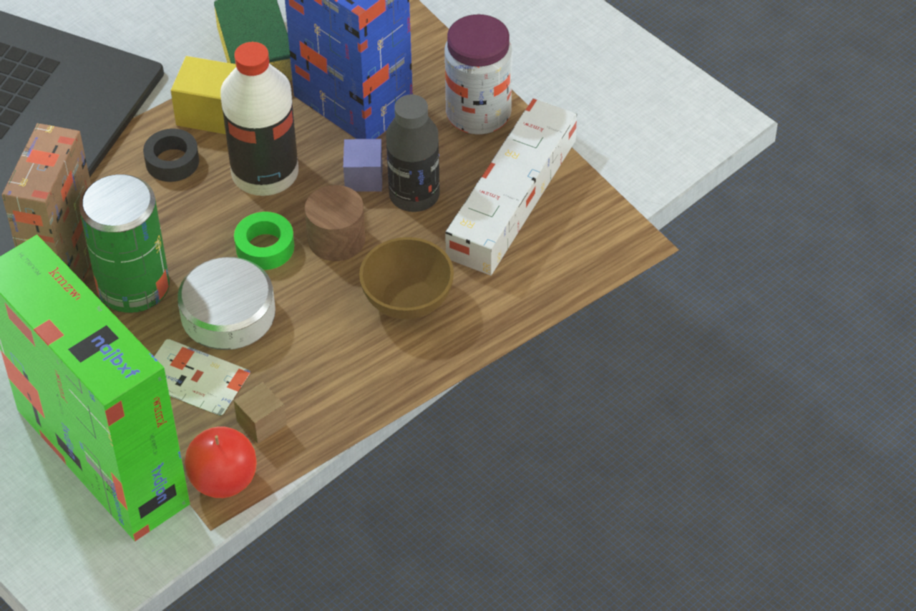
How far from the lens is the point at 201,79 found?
2129 mm

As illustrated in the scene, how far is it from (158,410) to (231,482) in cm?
12.2

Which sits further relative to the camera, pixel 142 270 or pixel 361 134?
pixel 361 134

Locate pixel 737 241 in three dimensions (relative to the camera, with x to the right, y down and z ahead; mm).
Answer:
(378, -87, 3025)

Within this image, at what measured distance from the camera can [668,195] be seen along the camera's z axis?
2101 millimetres

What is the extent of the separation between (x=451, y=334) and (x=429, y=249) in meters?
0.082

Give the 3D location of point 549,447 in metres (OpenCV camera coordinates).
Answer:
(0.115, 0.179, 2.819)

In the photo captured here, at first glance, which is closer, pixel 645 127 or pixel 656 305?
pixel 645 127

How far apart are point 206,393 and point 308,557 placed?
2.608ft

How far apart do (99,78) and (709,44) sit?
129.8 cm

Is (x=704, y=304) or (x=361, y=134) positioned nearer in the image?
(x=361, y=134)

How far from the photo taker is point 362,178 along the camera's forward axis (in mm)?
2093

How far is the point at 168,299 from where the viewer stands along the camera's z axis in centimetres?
202.9

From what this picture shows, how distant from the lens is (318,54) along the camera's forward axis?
2098 mm

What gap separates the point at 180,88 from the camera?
2.121m

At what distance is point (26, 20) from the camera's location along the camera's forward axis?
2236 mm

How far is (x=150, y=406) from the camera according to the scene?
175.9 centimetres
